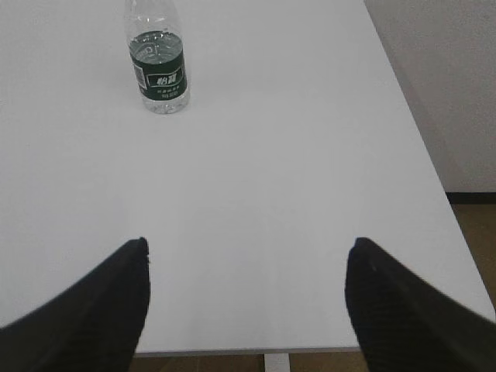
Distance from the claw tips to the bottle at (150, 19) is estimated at 34.3 cm.
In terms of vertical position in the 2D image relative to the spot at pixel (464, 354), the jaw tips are further up.
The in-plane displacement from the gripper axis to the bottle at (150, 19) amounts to 9.2 cm left and 5.3 cm up.
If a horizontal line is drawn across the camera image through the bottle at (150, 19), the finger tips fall below it.
